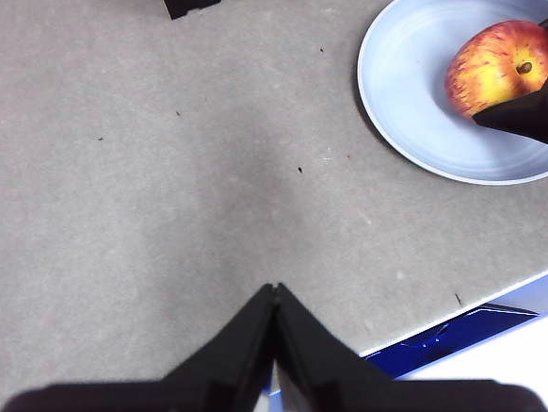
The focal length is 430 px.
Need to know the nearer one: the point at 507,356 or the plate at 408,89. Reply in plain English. Of the plate at 408,89 and the point at 507,356, the one nearer the lens is the point at 507,356.
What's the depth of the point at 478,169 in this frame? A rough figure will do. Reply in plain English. The point at 478,169 lies at roughly 0.34 meters from the camera.
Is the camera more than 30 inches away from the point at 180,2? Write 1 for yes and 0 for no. 0
